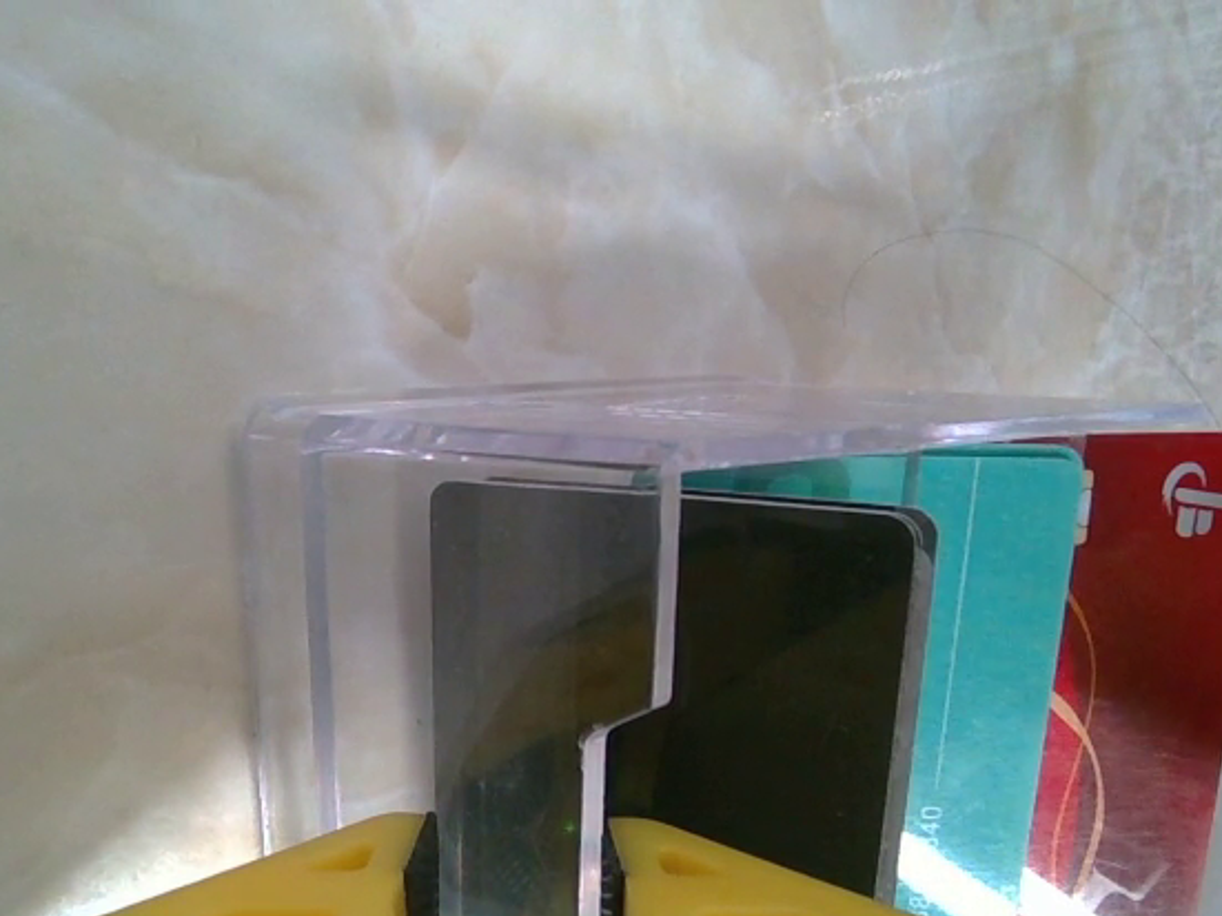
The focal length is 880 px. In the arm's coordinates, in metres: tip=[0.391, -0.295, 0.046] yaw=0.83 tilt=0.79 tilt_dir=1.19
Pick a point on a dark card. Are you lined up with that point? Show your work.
Dark card: pixel (790, 688)
Spot straight below the gripper: (516, 858)
Error right in the picture ≈ 0.022 m
Error up in the picture ≈ 0.019 m
Picture right, in the arm's axes = (cos(yaw), sin(yaw)) = (cos(0.83), sin(0.83)) = (0.675, 0.738)
Picture up, in the arm's axes = (-sin(yaw), cos(yaw)) = (-0.738, 0.675)
Move = error right × picture right + error up × picture up = 0.022 × (0.675, 0.738) + 0.019 × (-0.738, 0.675) = (0.001, 0.029) m
Target = tip + move = (0.391, -0.295) + (0.001, 0.029) = (0.392, -0.266) m
Distance to move = √(0.001² + 0.029²) = 0.029 m
Lined up (within 0.02 m)? 0.029 ≥ 0.02, so no
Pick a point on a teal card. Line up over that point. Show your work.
Teal card: pixel (1001, 666)
Spot straight below the gripper: (516, 858)
Error right in the picture ≈ 0.057 m
Error up in the picture ≈ 0.016 m
Picture right, in the arm's axes = (cos(yaw), sin(yaw)) = (cos(0.83), sin(0.83)) = (0.675, 0.738)
Picture up, in the arm's axes = (-sin(yaw), cos(yaw)) = (-0.738, 0.675)
Move = error right × picture right + error up × picture up = 0.057 × (0.675, 0.738) + 0.016 × (-0.738, 0.675) = (0.027, 0.053) m
Target = tip + move = (0.391, -0.295) + (0.027, 0.053) = (0.418, -0.242) m
Distance to move = √(0.027² + 0.053²) = 0.059 m
Lined up before the move (within 0.02 m)? 0.059 ≥ 0.02, so no
